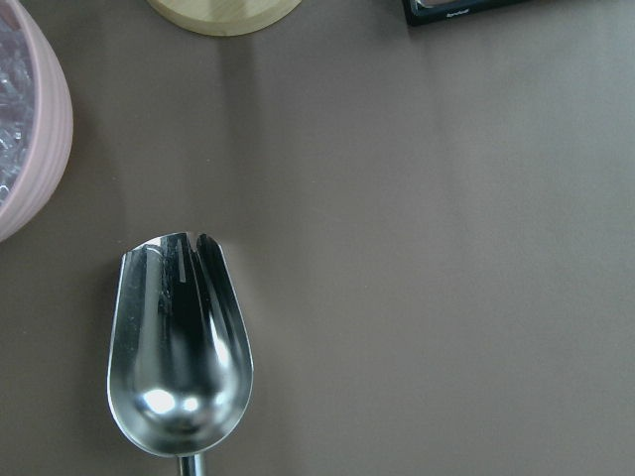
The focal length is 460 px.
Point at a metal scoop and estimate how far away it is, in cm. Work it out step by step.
Pixel: (180, 366)
Opposite edges: (173, 455), (192, 233)
Apparent size = sqrt((192 - 173)**2 + (455 - 233)**2) = 223 px
Actual size ~ 14.7 cm
Distance from the camera = focal length * actual size / apparent size = 460 * 14.7 / 223 = 30.3 cm
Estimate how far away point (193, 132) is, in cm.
33.9
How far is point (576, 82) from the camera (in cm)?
33.1
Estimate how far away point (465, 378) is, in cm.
33.4
